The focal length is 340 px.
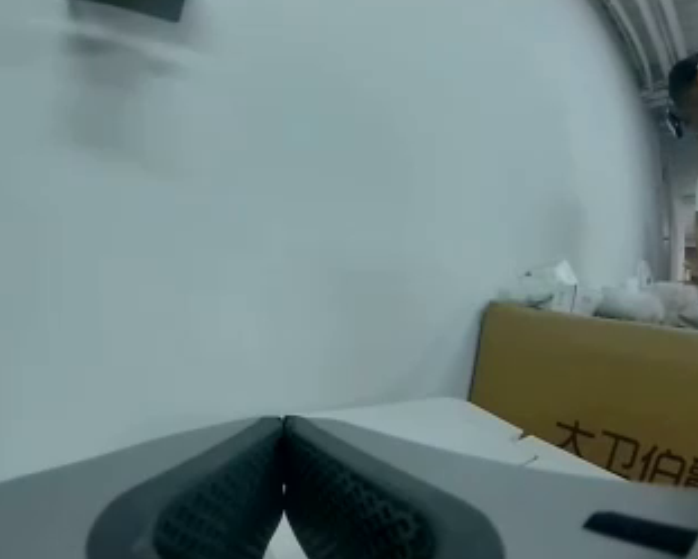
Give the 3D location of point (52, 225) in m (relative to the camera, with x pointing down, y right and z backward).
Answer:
(-0.063, -0.365, -0.320)

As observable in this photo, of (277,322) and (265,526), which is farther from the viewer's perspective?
(277,322)

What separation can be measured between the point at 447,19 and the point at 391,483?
935mm

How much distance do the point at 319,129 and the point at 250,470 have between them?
53.0 centimetres

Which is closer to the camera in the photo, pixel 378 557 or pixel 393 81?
pixel 378 557

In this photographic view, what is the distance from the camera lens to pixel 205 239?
43.7 centimetres

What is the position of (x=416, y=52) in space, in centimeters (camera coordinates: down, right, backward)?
(-47.0, 15.7, -63.1)

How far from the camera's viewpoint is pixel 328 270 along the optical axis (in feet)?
1.83

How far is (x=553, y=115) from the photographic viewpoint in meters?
0.99

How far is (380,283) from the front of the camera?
2.042ft

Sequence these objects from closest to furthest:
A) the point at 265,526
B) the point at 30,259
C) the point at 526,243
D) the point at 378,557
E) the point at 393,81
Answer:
the point at 378,557 → the point at 265,526 → the point at 30,259 → the point at 393,81 → the point at 526,243

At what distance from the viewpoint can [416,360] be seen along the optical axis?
2.294 feet

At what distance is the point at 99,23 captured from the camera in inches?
12.25

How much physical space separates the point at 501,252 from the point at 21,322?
3.148 feet

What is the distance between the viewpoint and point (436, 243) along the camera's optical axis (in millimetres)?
697

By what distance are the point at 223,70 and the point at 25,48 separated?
28.6 centimetres

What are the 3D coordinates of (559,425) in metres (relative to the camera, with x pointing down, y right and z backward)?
(0.296, 0.434, -0.634)

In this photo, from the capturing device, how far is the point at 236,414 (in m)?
0.49

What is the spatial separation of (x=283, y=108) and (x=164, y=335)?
1.265 ft

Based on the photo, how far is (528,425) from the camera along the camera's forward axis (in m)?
0.69

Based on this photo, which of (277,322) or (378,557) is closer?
(378,557)

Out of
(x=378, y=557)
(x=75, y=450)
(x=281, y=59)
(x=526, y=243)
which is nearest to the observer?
(x=378, y=557)

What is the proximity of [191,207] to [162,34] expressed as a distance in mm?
263
